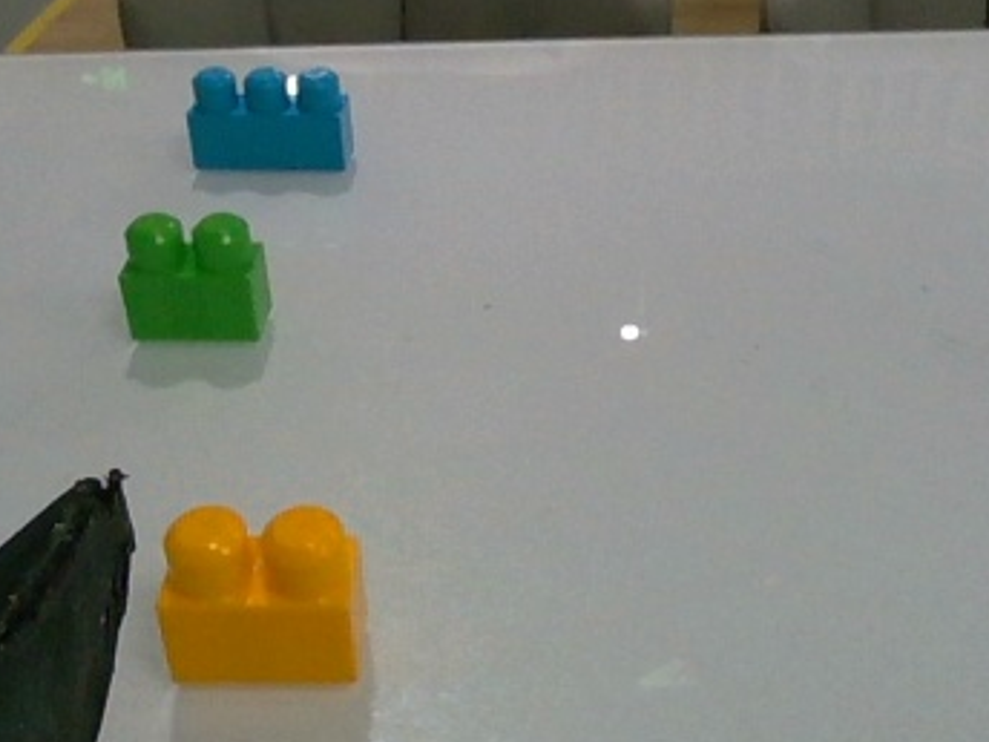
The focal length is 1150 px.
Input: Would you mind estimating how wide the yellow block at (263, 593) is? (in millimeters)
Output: 65 millimeters.
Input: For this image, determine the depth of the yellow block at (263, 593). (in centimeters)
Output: 36.5 centimeters.
